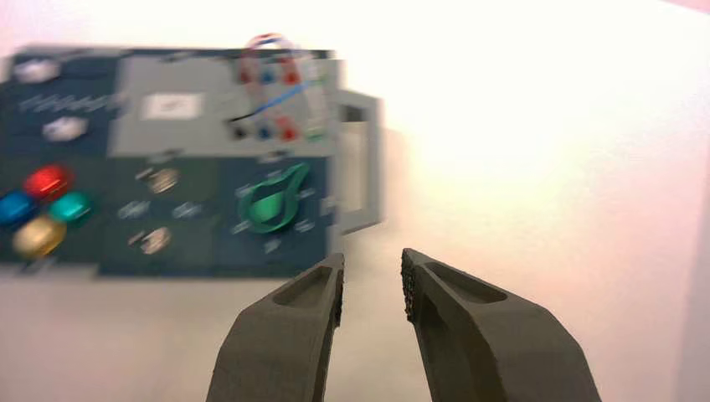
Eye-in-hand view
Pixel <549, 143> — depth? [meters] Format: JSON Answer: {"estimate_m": 0.430}
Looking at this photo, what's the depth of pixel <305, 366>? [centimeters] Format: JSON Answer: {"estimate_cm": 6.9}
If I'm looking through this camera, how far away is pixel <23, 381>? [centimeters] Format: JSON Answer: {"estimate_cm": 36.0}
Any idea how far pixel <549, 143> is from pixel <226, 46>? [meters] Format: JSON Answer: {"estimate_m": 0.415}
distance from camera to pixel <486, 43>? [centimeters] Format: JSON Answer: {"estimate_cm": 45.4}
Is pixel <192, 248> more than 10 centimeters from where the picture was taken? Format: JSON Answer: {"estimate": true}
